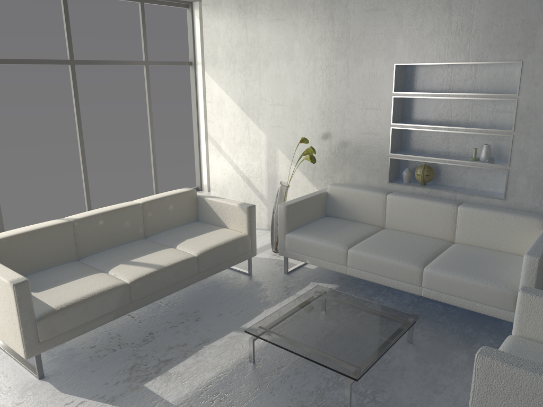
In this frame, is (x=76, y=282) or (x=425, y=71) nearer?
(x=76, y=282)

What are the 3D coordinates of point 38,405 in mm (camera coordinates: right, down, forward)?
(-1181, 1023, 2384)

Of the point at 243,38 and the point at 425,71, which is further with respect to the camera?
the point at 243,38

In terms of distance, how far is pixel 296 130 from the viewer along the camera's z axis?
4529mm

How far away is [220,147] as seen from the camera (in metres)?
5.23

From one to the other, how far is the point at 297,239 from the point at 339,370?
1.50 m

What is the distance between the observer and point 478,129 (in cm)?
348

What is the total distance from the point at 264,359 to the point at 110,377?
861mm

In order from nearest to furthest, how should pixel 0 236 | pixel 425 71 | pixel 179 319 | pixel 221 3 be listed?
pixel 0 236 < pixel 179 319 < pixel 425 71 < pixel 221 3

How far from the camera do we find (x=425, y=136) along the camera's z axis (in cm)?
397

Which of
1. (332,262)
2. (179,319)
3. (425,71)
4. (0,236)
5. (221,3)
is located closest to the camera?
(0,236)

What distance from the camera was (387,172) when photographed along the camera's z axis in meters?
4.02

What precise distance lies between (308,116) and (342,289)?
5.54 feet

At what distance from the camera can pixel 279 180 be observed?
4799 millimetres

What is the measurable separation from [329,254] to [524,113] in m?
1.69

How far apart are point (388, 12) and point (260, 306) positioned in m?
2.49

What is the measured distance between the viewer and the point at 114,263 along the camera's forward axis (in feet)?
10.5

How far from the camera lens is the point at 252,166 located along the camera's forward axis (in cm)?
498

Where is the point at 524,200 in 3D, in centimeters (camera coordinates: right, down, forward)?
(183, -2, 339)

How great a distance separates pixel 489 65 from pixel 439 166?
86 cm

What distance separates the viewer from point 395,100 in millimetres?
3882

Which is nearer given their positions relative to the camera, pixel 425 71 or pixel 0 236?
pixel 0 236

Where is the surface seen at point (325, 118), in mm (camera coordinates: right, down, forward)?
(492, -778, 4298)
